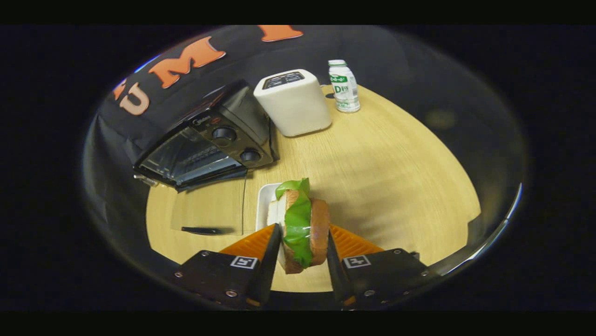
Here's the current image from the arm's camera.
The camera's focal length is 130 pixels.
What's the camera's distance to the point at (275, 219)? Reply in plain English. The point at (275, 219) is at a depth of 14.7 cm.
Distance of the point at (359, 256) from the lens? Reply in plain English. Looking through the camera, the point at (359, 256) is about 6.2 cm away.
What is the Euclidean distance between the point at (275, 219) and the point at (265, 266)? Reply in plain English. The straight-line distance between the point at (275, 219) and the point at (265, 266) is 7.3 cm.
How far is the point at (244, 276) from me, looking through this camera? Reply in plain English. The camera sees the point at (244, 276) at a depth of 5.0 cm.
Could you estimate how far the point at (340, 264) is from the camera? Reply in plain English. The camera's distance to the point at (340, 264) comes out to 6.1 cm.
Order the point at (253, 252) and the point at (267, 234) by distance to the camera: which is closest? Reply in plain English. In the comparison between the point at (253, 252) and the point at (267, 234), the closer to the camera is the point at (253, 252).
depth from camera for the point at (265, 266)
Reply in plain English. The point at (265, 266) sits 7.6 cm from the camera.
